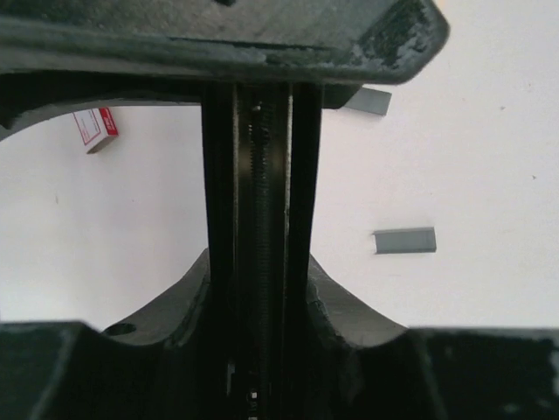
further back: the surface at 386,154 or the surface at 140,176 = The surface at 140,176.
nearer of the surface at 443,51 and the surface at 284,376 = The surface at 284,376.
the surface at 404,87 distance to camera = 20.9 cm.
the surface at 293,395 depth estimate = 9.4 cm.
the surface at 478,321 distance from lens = 21.3 cm.
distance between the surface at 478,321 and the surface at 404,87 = 13.6 cm.
